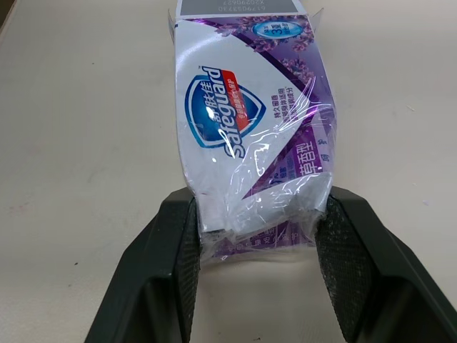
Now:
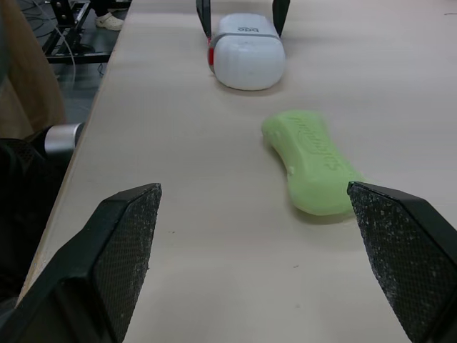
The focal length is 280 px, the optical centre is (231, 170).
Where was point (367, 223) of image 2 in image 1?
on the gripper
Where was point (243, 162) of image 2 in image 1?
hidden
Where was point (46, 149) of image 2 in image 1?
out of view
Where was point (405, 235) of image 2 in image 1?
on the gripper
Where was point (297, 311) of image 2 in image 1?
out of view
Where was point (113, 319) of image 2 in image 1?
on the gripper
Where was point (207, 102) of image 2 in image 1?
hidden
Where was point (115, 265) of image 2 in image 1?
on the gripper
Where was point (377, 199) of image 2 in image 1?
on the gripper
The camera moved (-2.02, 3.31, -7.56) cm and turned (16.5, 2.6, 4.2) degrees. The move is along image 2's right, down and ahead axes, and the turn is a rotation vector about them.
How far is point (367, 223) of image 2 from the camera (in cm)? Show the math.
Same point in image 1: it moves with the camera, so can't triangulate
Depth ≈ 9.1 cm
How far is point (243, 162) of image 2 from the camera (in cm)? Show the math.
Same point in image 1: hidden, so can't triangulate
Depth ≈ 20.0 cm
